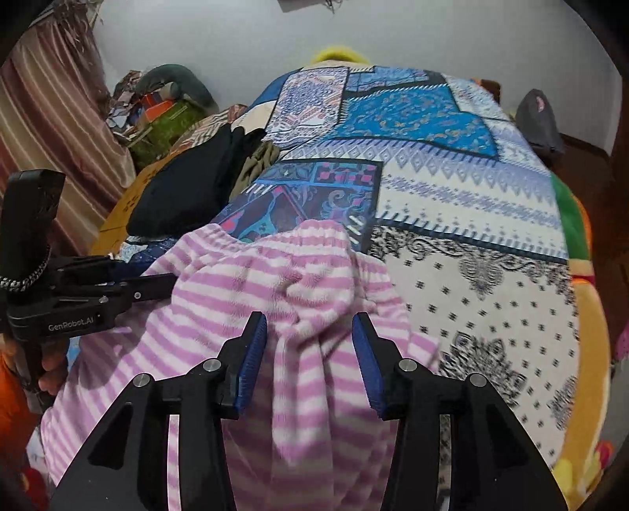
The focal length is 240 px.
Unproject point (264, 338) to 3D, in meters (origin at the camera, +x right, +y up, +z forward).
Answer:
(-0.020, -0.036, 0.109)

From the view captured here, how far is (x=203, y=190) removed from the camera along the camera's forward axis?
30.7cm

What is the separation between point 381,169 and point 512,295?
180 mm

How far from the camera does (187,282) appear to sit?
157mm

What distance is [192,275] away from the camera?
0.160m

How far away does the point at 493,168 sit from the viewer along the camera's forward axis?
0.202 meters

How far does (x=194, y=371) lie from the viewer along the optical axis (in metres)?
0.071

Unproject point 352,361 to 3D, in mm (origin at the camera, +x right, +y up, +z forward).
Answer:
(23, -51, 116)

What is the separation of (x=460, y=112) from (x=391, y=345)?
367mm

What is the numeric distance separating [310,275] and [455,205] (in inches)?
6.76

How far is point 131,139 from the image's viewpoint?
1208 mm

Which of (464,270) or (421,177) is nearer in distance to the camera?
(464,270)

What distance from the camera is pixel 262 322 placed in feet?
0.361

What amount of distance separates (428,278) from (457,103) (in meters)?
0.323

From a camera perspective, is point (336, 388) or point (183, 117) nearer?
point (336, 388)

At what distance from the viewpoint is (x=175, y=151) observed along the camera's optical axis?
901 mm

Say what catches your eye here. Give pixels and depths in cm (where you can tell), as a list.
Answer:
- patchwork bedspread (452, 189): 21.0 cm
- grey bag (539, 122)
- striped curtain (51, 118)
- black folded garment (185, 189): 33.5 cm
- pink-and-white striped towel (244, 283): 13.7 cm

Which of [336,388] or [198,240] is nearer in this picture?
[336,388]
